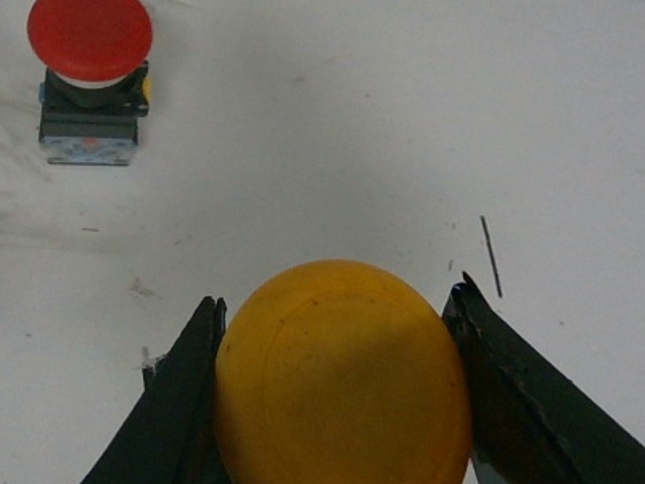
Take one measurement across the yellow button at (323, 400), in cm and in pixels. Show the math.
Physical span ≈ 3.3 cm
Endpoints: (216, 400), (467, 400)
Span in the image = 467 - 216 = 251 px
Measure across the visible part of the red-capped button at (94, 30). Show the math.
Physical span ≈ 3.7 cm
Endpoints: (28, 30), (152, 30)
Span in the image = 152 - 28 = 124 px
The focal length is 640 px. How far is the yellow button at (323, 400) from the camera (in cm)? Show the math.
Depth = focal length × physical span / span in the image = 640 × 3.3 / 251 = 8.4 cm
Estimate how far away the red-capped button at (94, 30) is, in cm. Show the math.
Depth = focal length × physical span / span in the image = 640 × 3.7 / 124 = 19.1 cm
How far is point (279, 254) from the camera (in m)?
0.261
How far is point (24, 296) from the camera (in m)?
0.231
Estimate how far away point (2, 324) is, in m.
0.225
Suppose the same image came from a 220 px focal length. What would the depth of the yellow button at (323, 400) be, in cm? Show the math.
Depth = focal length × physical span / span in the image = 220 × 3.3 / 251 = 2.9 cm
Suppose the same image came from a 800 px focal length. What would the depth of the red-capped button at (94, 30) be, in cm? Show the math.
Depth = focal length × physical span / span in the image = 800 × 3.7 / 124 = 23.9 cm
